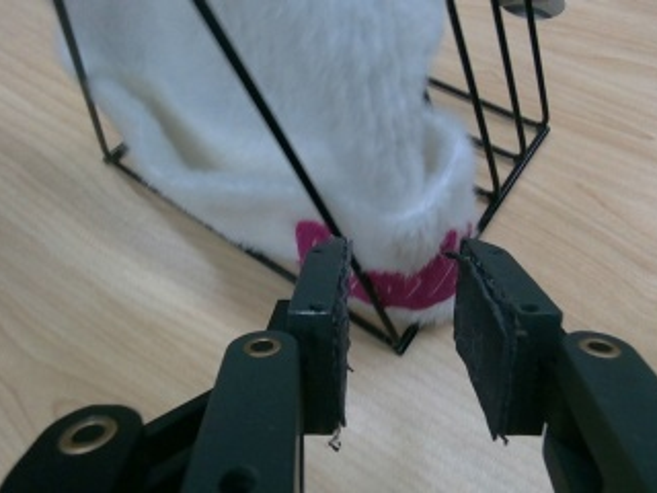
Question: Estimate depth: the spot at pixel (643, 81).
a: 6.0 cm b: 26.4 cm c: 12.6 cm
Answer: b

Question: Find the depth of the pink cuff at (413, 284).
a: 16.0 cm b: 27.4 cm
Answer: a

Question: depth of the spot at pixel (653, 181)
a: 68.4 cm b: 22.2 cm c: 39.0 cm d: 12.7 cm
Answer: b

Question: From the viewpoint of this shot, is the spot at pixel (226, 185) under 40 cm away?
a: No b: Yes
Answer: b

